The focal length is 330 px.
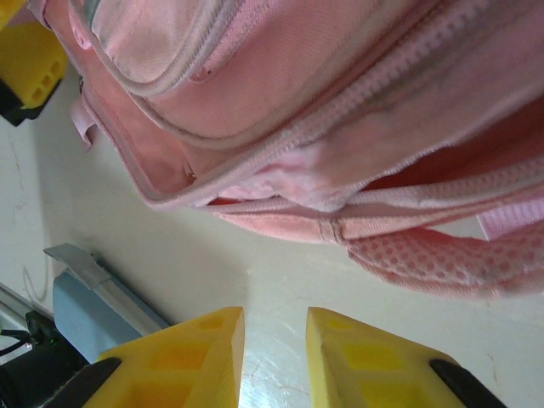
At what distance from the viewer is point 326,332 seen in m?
0.075

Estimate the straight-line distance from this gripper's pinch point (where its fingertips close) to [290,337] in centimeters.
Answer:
12.3

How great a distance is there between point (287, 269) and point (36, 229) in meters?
0.348

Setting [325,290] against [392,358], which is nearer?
[392,358]

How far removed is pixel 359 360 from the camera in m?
0.073

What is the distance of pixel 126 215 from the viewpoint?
0.277 meters

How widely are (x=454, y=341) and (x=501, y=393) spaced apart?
0.027 m

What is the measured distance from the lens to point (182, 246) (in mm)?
245

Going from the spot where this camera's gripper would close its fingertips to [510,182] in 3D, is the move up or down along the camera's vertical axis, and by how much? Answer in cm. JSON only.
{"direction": "up", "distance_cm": 3.9}

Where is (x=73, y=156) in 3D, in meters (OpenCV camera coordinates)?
(-0.182, -0.043, 0.307)

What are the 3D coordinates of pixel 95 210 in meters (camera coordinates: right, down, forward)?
(-0.159, 0.007, 0.304)

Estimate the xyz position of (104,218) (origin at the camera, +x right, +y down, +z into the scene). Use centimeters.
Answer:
(-14.9, 1.4, 29.8)

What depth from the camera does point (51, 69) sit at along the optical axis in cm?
23.5

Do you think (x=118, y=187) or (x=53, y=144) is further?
(x=53, y=144)

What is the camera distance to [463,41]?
0.078 metres

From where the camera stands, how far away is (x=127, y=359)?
64 mm

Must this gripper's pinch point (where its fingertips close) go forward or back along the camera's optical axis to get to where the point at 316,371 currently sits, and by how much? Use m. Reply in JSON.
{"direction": "back", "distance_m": 0.019}

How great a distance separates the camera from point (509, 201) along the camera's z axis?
8.6cm

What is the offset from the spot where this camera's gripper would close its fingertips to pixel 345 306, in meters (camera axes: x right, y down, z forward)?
(0.039, 0.022, 0.085)

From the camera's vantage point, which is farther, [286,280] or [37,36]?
[37,36]

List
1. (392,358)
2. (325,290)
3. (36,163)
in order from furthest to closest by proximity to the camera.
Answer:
(36,163)
(325,290)
(392,358)

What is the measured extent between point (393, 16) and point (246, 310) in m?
0.189

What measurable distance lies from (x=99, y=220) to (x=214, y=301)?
14.5 centimetres

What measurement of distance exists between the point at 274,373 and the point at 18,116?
0.817 ft

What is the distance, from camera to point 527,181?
3.18 inches

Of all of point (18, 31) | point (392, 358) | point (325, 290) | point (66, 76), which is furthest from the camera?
point (66, 76)

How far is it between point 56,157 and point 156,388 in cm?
33.5
